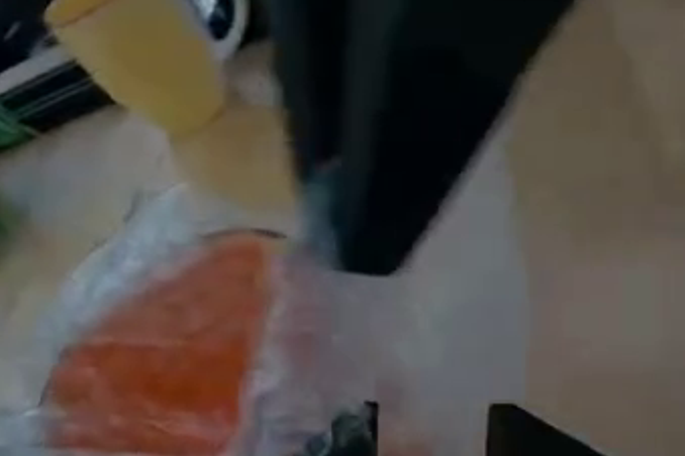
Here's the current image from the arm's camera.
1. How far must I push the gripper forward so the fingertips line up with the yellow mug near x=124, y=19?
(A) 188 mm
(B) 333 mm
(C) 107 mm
(B)
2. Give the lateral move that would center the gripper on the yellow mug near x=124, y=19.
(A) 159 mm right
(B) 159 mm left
(B)
